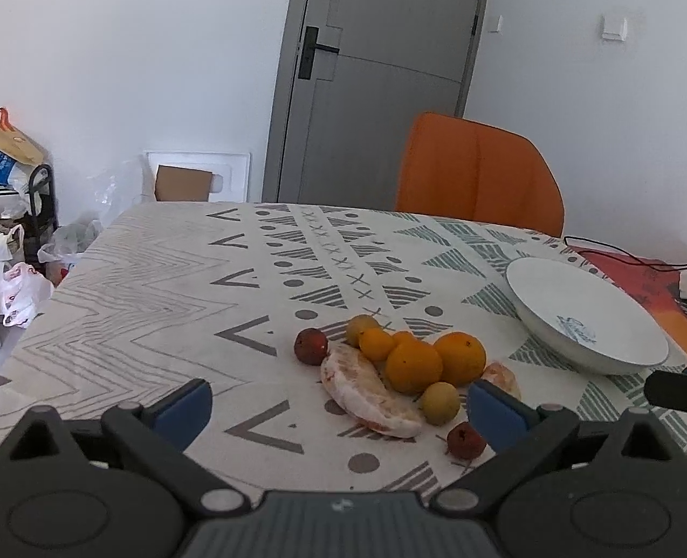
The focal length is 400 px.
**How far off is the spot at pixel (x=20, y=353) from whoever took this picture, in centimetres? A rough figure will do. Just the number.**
22

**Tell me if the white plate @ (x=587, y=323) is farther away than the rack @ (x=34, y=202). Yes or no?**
no

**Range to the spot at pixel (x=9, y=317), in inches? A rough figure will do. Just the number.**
43

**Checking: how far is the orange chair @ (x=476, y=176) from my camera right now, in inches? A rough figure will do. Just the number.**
36

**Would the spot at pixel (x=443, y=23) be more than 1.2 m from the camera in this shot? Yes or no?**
yes

